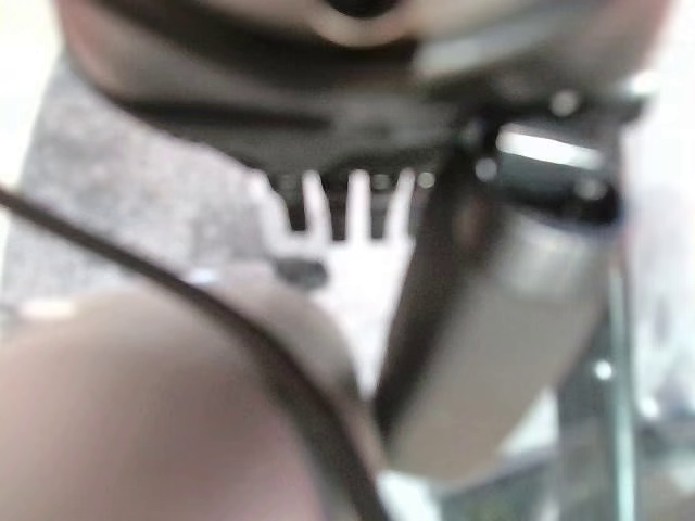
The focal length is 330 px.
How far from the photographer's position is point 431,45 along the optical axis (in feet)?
0.14

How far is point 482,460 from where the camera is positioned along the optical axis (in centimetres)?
8.5

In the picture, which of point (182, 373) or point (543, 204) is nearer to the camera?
point (543, 204)

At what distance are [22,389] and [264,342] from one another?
0.174 ft

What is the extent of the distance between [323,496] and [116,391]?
1.93 inches

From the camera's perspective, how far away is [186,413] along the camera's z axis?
0.229 feet

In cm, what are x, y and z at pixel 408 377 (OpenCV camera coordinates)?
(1.0, 2.3, 7.2)

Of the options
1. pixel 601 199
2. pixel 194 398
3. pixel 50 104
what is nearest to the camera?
pixel 601 199

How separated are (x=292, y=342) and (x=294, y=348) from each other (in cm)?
1.3

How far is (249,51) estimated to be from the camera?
0.04 meters

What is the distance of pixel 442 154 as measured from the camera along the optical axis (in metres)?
0.06

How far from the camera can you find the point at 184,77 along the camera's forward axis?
1.80 inches

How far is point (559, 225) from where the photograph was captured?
0.04m

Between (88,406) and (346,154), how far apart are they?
2.92 inches

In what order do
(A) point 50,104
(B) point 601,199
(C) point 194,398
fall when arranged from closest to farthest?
(B) point 601,199, (C) point 194,398, (A) point 50,104

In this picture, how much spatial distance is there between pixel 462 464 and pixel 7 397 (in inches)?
4.12

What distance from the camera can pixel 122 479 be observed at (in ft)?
0.20

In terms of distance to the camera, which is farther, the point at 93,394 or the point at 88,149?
the point at 88,149

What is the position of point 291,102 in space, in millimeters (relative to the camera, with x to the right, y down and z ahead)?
(-11, -26, 49)

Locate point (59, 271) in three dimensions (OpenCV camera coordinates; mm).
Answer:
(-446, -2, 479)

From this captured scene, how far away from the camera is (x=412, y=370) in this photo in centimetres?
7.0

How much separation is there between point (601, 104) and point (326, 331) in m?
0.10

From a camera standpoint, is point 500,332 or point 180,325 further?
point 180,325
